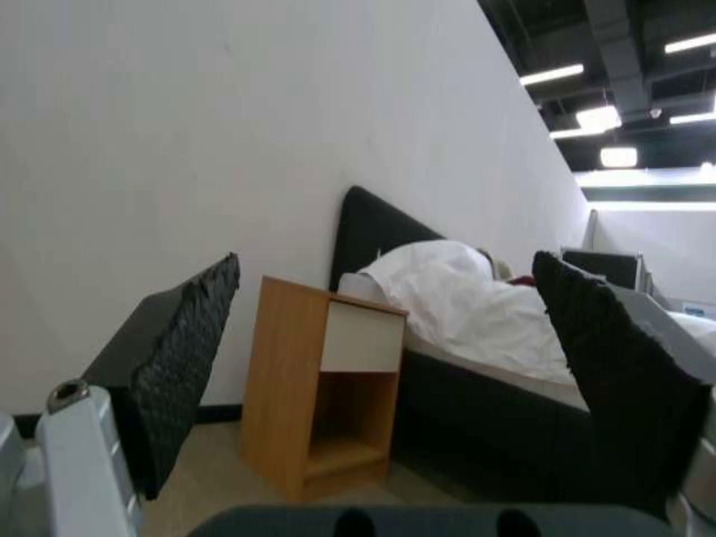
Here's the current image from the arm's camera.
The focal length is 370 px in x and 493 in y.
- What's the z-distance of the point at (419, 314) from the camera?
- Approximately 127 centimeters.
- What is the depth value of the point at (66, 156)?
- Approximately 95 centimeters.
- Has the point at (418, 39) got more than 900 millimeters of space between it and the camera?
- Yep.
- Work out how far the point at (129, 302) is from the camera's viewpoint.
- Approximately 108 centimeters.
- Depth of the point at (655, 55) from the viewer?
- Approximately 453 centimeters.
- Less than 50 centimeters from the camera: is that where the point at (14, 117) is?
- Nope.
